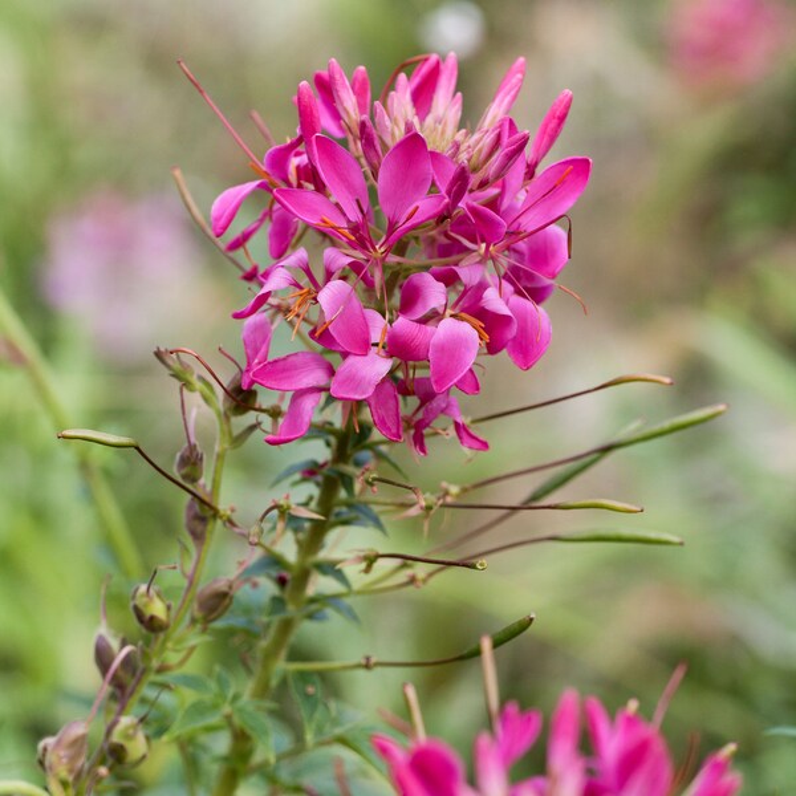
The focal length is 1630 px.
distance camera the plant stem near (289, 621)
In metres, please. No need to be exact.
Depth: 0.43 metres.
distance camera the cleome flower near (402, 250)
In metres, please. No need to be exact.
Depth: 0.40 metres.
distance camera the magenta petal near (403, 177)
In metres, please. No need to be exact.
Depth: 0.38 metres.
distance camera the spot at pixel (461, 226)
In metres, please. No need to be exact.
Depth: 0.39 metres.
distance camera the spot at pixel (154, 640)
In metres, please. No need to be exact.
Depth: 0.40 metres.
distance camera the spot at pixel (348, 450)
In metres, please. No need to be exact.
Depth: 0.41 metres.
